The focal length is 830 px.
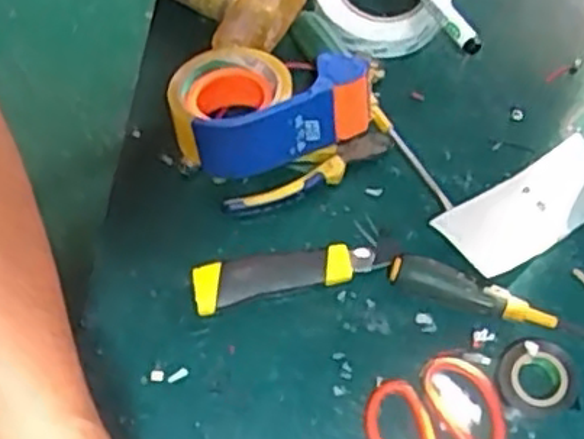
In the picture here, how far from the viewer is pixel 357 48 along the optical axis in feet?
2.426

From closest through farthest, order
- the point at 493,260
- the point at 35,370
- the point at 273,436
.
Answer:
1. the point at 35,370
2. the point at 273,436
3. the point at 493,260

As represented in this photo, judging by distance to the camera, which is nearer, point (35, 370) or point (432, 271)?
point (35, 370)

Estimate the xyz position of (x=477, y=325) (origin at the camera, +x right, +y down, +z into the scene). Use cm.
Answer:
(14.6, 8.4, 64.9)

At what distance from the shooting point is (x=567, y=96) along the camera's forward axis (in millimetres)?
742

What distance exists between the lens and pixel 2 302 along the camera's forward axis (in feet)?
1.207

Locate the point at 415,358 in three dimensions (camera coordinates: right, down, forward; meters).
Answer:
(0.097, 0.110, 0.645)

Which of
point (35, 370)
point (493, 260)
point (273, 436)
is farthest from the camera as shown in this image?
point (493, 260)

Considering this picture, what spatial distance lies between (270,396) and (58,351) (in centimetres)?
27.0

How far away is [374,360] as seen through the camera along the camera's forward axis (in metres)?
0.643

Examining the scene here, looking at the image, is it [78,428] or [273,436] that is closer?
[78,428]

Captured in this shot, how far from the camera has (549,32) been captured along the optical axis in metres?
0.773

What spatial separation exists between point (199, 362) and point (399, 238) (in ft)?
0.617

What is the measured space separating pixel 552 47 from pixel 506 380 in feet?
1.044

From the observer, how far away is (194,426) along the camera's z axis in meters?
0.617

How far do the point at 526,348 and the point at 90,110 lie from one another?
1.051 m

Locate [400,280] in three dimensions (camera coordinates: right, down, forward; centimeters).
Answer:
(8.6, 4.8, 65.1)

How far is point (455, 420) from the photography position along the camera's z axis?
628mm

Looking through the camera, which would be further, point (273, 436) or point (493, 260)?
point (493, 260)

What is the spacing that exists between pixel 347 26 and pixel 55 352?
1.486 feet

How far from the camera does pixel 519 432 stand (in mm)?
618

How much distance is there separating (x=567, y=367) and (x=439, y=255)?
12.9cm

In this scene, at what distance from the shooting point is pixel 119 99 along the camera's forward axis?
4.790 feet
